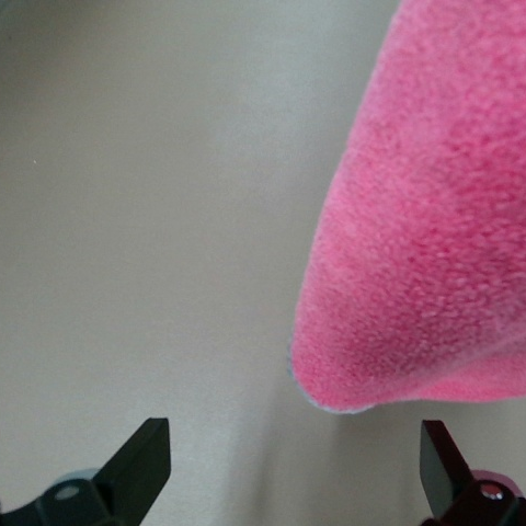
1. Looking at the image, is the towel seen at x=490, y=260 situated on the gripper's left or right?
right
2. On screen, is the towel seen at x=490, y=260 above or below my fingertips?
above
